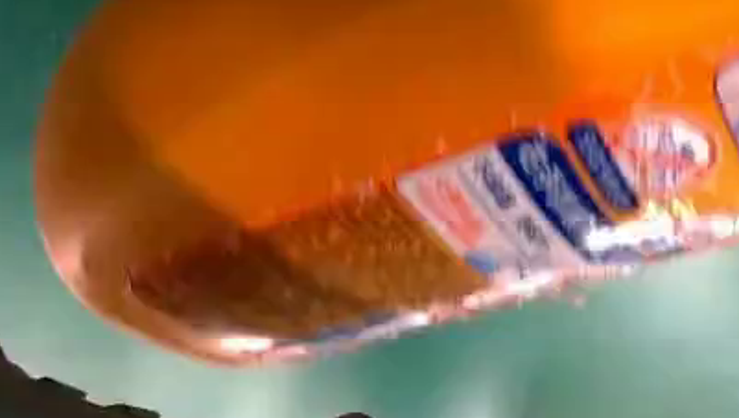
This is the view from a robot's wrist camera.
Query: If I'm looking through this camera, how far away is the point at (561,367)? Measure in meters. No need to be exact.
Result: 0.40 meters.
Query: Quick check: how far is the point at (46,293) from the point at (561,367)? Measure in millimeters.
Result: 240 millimeters.
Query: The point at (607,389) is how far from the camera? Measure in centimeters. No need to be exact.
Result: 43 centimeters.
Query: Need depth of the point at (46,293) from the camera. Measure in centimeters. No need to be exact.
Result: 34 centimeters.
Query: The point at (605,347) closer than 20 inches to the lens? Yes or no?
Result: Yes.
